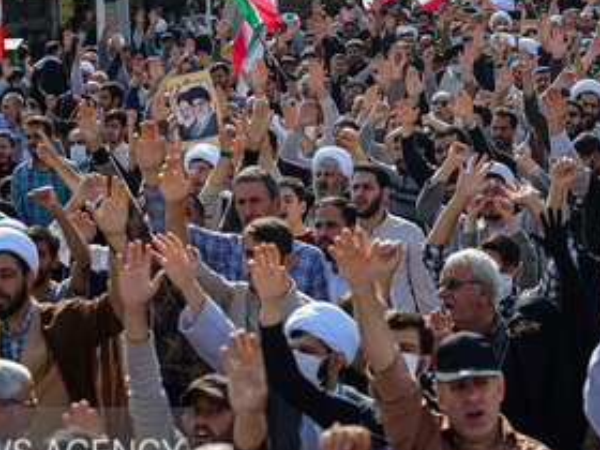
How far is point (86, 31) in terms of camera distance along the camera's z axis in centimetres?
2528

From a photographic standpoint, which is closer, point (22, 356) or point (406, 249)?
point (22, 356)

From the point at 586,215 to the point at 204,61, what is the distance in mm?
9450

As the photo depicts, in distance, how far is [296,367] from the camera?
215 inches

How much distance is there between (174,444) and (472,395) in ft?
3.33

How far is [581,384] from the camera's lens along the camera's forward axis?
6415mm

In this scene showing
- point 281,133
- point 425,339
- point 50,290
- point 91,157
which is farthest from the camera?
point 281,133

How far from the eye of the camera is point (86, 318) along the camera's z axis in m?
6.50

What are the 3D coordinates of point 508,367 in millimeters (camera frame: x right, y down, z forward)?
(654, 446, 6401)

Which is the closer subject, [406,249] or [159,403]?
[159,403]

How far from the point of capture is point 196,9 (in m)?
32.6

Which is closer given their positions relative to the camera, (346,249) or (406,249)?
(346,249)

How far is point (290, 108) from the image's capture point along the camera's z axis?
1216cm

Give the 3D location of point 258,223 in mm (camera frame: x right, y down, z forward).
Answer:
(-147, -4, 7211)

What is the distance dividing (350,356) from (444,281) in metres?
0.71

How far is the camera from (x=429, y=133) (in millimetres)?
11515

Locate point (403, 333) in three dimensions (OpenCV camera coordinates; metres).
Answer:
(0.32, 0.33, 6.23)

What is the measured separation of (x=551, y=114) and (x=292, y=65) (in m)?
7.33

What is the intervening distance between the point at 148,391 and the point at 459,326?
1.24 m

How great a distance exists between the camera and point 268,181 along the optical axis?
8.35 meters

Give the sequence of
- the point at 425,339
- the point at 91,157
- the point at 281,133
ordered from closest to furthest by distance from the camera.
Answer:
the point at 425,339 → the point at 91,157 → the point at 281,133

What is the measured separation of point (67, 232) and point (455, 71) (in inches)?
333

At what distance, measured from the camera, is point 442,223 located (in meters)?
8.30
